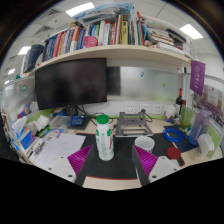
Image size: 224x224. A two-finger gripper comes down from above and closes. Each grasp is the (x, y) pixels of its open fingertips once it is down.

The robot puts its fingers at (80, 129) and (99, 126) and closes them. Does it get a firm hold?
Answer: No

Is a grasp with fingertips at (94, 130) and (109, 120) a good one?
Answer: Yes

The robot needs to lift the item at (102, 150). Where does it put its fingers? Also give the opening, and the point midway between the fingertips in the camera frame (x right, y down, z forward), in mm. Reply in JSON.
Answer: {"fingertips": [[93, 126], [112, 125]], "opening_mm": 60, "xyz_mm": [-30, 47, 275]}

